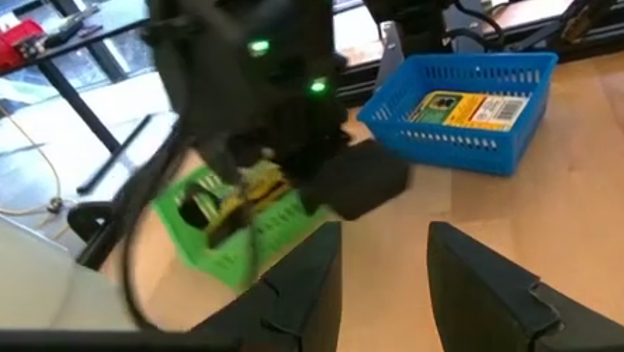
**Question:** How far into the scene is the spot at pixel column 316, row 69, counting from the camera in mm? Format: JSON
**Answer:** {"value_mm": 283}

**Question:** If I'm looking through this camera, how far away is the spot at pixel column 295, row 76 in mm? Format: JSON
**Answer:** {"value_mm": 258}

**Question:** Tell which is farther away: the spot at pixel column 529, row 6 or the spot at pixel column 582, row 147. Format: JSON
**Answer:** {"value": "spot at pixel column 529, row 6"}

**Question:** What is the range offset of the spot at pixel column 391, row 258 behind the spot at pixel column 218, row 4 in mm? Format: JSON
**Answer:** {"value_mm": 147}

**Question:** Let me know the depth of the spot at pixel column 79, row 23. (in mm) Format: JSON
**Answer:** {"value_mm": 2275}

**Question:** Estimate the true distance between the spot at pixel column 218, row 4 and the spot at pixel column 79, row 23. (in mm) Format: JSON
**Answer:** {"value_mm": 2428}

